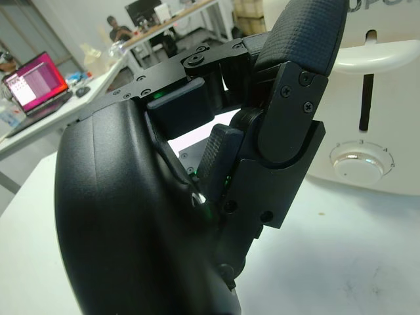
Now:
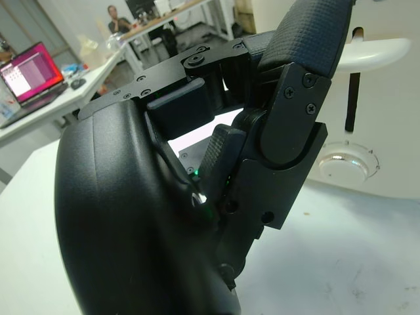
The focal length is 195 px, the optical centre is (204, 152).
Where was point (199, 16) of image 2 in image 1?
[198, 21]
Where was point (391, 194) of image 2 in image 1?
[406, 191]
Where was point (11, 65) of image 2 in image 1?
[16, 75]
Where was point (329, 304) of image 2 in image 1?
[349, 302]
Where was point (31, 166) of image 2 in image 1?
[39, 174]
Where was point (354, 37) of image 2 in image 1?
[367, 39]
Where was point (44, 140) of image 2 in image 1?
[50, 149]
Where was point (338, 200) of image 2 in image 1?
[352, 199]
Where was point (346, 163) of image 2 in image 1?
[361, 162]
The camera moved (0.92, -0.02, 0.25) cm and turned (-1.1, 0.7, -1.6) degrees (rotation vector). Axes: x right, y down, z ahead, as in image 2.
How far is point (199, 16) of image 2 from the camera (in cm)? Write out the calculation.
Same point in image 1: (198, 21)
Lens distortion: small
Without the rotation = (198, 21) rotated by (1.1, -0.7, 1.6) degrees = (199, 15)
Shift in y = 15 - 16 = -1 px, too small to triangulate
Depth ≈ 254.6 cm
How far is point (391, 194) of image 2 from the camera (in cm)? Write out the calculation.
Same point in image 1: (406, 191)
Lens distortion: small
Without the rotation = (406, 191) rotated by (1.1, -0.7, 1.6) degrees = (399, 192)
Shift in x = 399 - 391 = 8 px, too small to triangulate
Depth ≈ 13.7 cm
